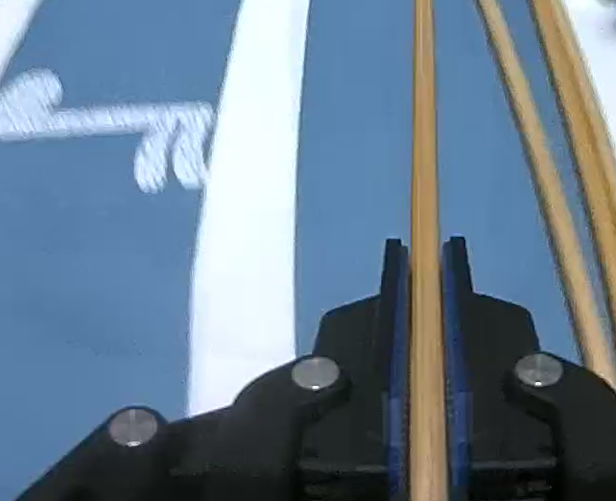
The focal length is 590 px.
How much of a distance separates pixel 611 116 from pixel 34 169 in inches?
8.04

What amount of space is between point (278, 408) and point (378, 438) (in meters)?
0.014

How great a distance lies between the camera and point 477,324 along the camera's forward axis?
9.4cm

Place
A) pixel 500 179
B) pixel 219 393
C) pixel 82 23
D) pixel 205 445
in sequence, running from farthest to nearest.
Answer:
pixel 82 23, pixel 500 179, pixel 219 393, pixel 205 445

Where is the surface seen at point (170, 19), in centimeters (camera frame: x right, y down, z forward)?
(-5.9, -9.1, 22.5)

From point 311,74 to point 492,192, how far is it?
0.254 ft

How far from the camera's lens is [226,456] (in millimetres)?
72

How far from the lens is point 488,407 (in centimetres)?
7.9

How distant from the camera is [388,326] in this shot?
0.097 meters

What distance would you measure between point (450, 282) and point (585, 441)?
0.149 ft

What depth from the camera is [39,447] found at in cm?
14.6

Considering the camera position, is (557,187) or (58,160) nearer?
(557,187)

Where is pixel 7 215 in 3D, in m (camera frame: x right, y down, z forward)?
(-0.103, -0.006, 0.184)

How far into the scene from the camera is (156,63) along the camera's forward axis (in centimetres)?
21.2

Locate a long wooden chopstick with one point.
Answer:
(424,102)

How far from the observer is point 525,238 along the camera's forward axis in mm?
163

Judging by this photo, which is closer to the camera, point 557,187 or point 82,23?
point 557,187

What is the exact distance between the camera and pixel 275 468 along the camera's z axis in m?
0.070
